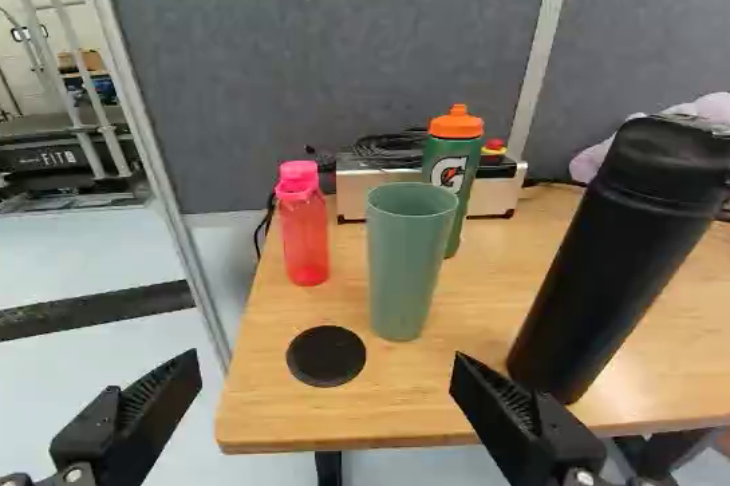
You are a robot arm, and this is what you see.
Prompt: If the wrist turned the camera toward the box at x=498, y=194, would it be turning right or left? Answer in JSON.
Response: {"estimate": "right"}

Prompt: If the true camera distance of the black disc were mistakenly recorded as the distance of the tall black bottle at x=620, y=261, would the recorded value for the tall black bottle at x=620, y=261 be too high or too low? Answer in JSON.
Response: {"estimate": "too high"}

Prompt: Which of the black disc or the tall black bottle at x=620, y=261 would a ball rolled straight from the camera at constant speed take longer to hit, if aimed at each in turn? Answer in JSON.
Response: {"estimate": "the black disc"}

Prompt: Starting at the orange-lidded bottle at x=456, y=165 and applying the offset to the black disc twice, on which side of the black disc do you land, left or right? Answer in JSON.
Response: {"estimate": "left"}

Prompt: An arrow drawn on the photo from the black disc to the tall black bottle at x=620, y=261 points which way horizontally, left or right? Answer in JSON.
Response: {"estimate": "right"}

Prompt: With a dark bar growing down from the image's top, would the black disc stay uncovered longer than the cup? Answer in JSON.
Response: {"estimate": "yes"}

